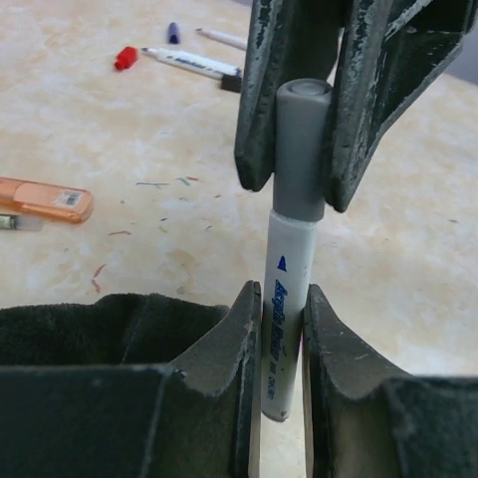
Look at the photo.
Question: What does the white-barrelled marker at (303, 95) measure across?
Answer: Around 1.2 centimetres across.

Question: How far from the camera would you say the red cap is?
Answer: It's roughly 43.6 centimetres from the lens.

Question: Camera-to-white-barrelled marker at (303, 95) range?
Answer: 8.5 centimetres, roughly.

